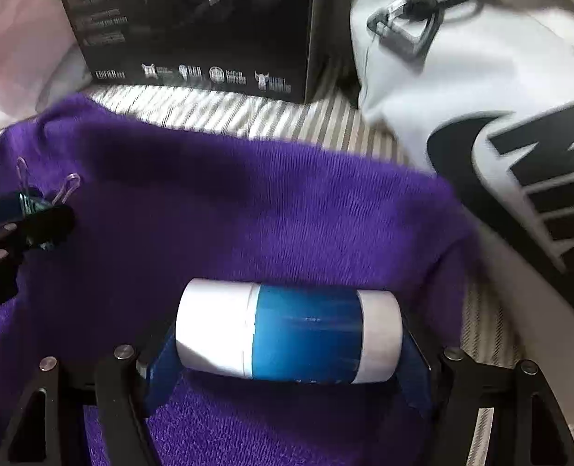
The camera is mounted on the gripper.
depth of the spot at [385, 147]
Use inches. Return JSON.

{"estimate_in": 6.6}

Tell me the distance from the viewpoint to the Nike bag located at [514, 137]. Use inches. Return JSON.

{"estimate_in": 2.9}

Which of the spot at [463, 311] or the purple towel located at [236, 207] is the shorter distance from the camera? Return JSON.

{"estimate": "spot at [463, 311]"}

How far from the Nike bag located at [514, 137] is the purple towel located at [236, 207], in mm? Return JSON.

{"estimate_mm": 126}

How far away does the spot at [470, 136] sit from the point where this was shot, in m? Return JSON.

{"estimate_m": 0.092}

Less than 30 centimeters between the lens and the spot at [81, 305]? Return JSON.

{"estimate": true}

